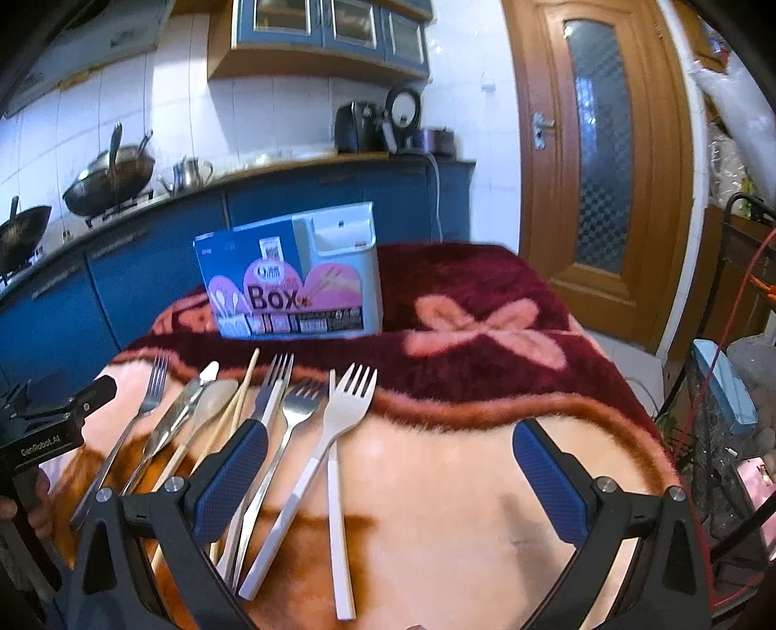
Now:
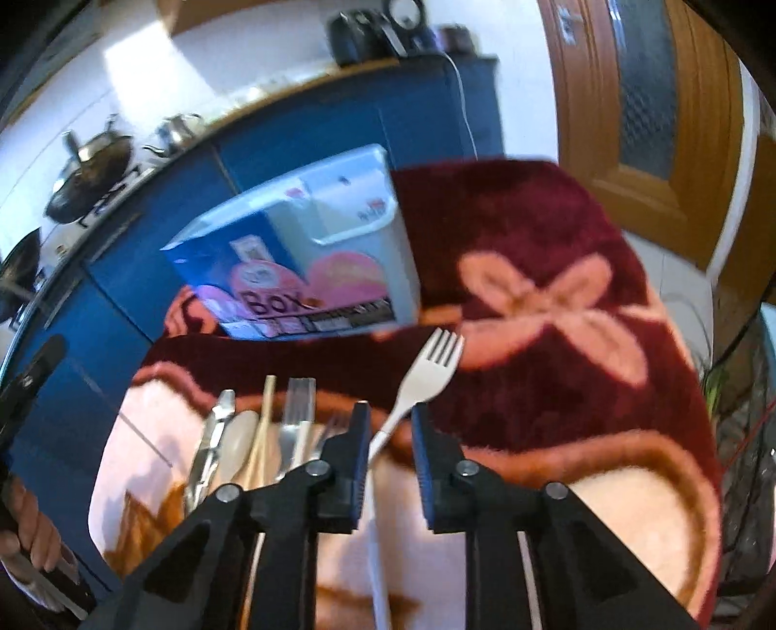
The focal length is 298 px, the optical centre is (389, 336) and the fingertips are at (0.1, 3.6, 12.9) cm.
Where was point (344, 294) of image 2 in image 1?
[329, 299]
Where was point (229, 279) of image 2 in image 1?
[244, 272]
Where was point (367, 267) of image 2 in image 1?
[351, 279]
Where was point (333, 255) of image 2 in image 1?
[329, 264]
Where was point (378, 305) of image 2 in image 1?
[352, 313]
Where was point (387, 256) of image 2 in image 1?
[365, 275]
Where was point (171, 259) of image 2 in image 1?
[199, 248]
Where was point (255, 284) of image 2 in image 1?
[264, 279]
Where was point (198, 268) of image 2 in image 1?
[220, 260]
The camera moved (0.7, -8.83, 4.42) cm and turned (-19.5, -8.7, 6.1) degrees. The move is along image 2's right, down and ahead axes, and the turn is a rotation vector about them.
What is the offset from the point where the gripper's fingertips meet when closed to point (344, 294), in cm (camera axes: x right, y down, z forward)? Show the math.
Same point in image 1: (329, 299)
Lens distortion: small
Corrected for the turn = (329, 299) rotated by (19.5, 8.7, -6.1) degrees = (362, 194)
Parallax in y = 194 − 294 = -100 px
Pixels from centre = 194 − 336 = -142 px
Depth = (focal length × move down − pixels from centre × move ahead) ÷ parallax = (298 × (-8.83) − (-142) × 4.42) ÷ (-100) = (-2631.34 − (-627.64)) ÷ (-100) = -2003.7 ÷ (-100) = 20.0 cm
Right of the camera = (x − centre x) × depth ÷ focal length = (344 − 389) × 20.0 ÷ 298 = -3.0 cm
Down from the camera = (y − centre y) × depth ÷ focal length = (294 − 336) × 20.0 ÷ 298 = -2.8 cm
From the fingertips = (right, down, depth) − fingertips = (-3.0, -2.8, 20.0) − (0.1, 3.6, 12.9) = (-3.1, -6.4, 7.1) cm
Between the fingers? no
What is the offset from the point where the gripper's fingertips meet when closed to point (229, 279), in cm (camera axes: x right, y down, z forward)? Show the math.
Same point in image 1: (244, 272)
Lens distortion: large, but it has little effect on this depth
Corrected for the turn = (244, 272) rotated by (19.5, 8.7, -6.1) degrees = (270, 177)
Parallax in y = 177 − 279 = -102 px
Pixels from centre = 177 − 336 = -159 px
Depth = (focal length × move down − pixels from centre × move ahead) ÷ parallax = (298 × (-8.83) − (-159) × 4.42) ÷ (-102) = (-2631.34 − (-702.78)) ÷ (-102) = -1928.56 ÷ (-102) = 18.9 cm
Right of the camera ≈ -11.5 cm
Down from the camera ≈ -4.1 cm
From the fingertips = (right, down, depth) − fingertips = (-11.5, -4.1, 18.9) − (0.1, 3.6, 12.9) = (-11.6, -7.7, 6.0) cm
Between the fingers? no
